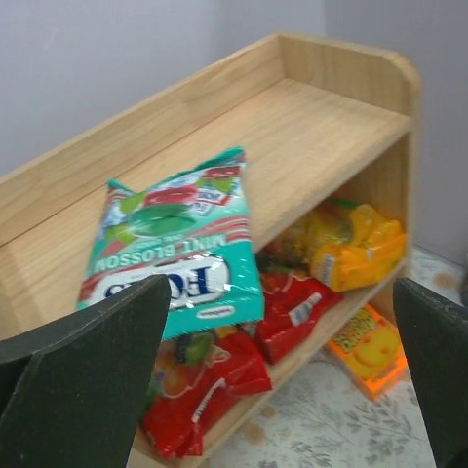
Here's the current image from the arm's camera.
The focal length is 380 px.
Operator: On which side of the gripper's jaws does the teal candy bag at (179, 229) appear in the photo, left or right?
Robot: left
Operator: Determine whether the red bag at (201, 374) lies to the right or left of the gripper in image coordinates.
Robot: left
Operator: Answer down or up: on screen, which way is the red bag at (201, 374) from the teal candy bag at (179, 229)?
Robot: down
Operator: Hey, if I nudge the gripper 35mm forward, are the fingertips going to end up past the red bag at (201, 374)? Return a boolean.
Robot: False
